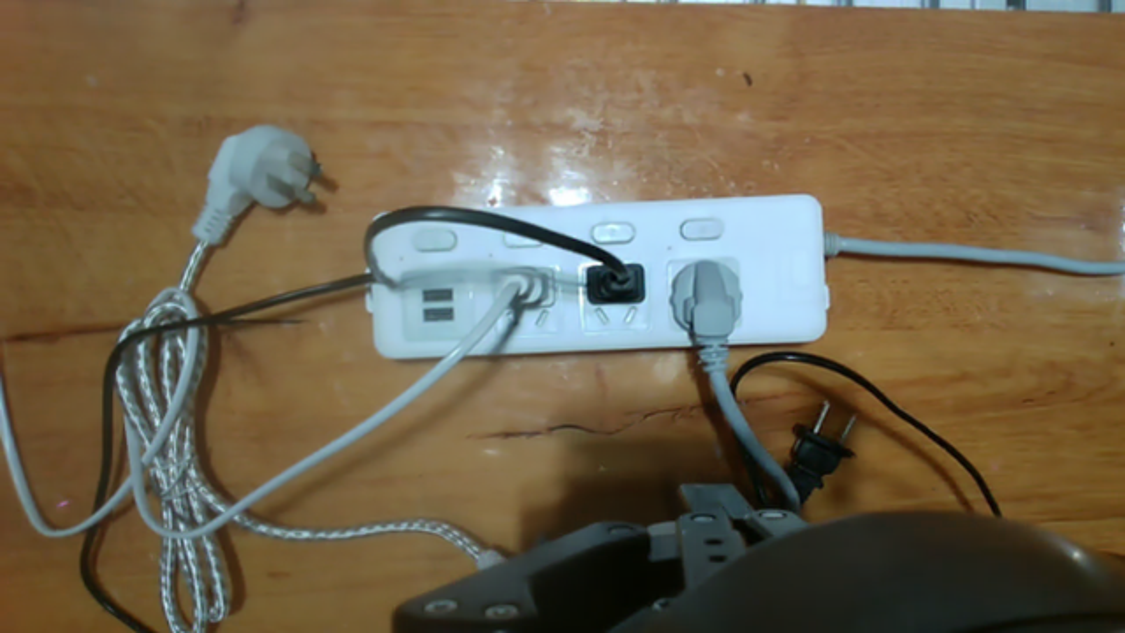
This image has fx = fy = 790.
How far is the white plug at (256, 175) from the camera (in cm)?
37.8
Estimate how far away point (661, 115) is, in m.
0.41
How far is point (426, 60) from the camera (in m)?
0.41
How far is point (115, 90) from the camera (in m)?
0.41
